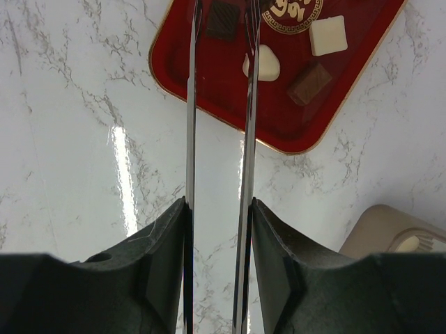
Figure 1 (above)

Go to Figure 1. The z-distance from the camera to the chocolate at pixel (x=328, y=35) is 22.3 centimetres.
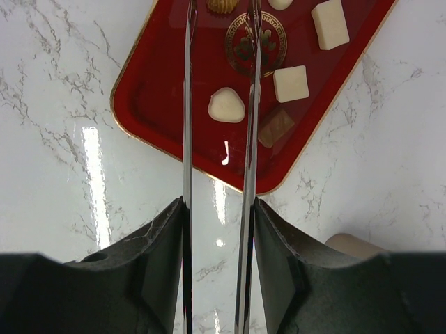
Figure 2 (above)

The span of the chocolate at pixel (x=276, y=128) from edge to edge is 2.1 centimetres.
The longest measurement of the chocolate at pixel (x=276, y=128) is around 3.4 centimetres.
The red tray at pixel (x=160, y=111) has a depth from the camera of 24.3 centimetres.
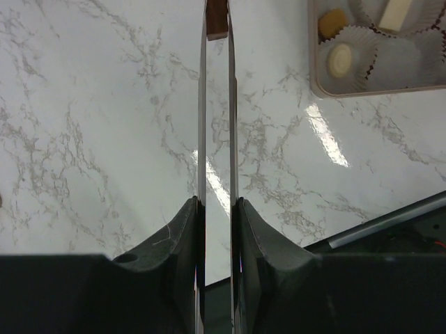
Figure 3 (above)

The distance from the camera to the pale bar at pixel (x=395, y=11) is 28.4 centimetres.
